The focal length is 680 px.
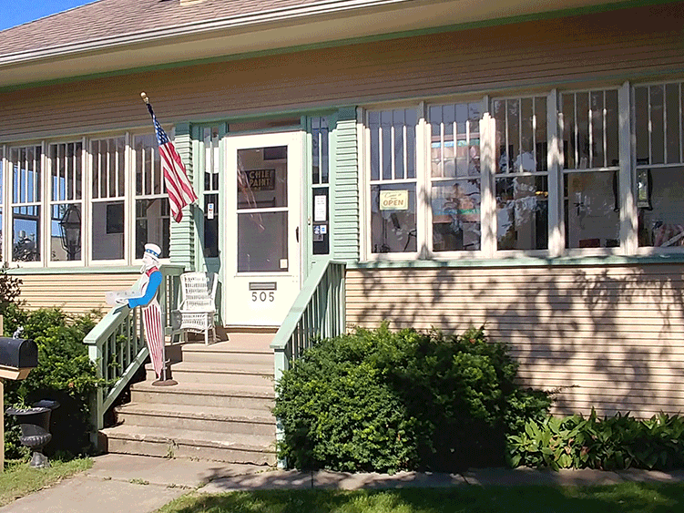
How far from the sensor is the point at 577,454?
5.67 meters

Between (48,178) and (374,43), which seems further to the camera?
(48,178)

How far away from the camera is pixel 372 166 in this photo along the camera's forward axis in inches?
297

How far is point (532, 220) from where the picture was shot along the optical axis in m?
6.91

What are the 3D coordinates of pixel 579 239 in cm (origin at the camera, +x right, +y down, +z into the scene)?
(236, -17, 674)

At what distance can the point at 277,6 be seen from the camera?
722 cm

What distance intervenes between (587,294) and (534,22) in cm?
276

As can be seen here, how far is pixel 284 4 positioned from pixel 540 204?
3481mm

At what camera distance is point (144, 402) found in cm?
678

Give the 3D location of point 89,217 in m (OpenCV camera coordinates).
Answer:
(-3.22, -0.50, 8.77)

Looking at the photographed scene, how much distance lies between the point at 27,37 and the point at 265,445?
656 centimetres

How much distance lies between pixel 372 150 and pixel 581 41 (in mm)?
2381

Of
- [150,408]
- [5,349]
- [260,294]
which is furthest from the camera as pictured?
[260,294]

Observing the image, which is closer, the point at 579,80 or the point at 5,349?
the point at 5,349

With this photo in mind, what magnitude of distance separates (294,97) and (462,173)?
211 cm

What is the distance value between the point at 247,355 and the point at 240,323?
87cm

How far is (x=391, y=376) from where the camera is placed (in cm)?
561

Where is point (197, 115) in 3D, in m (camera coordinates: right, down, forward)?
(-1.73, -1.68, 8.20)

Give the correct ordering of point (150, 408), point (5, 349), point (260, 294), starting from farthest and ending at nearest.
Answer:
point (260, 294)
point (150, 408)
point (5, 349)

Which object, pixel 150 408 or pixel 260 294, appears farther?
pixel 260 294

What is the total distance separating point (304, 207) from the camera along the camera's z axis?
7.82m

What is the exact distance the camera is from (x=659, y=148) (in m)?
6.55

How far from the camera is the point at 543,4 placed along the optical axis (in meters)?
6.56
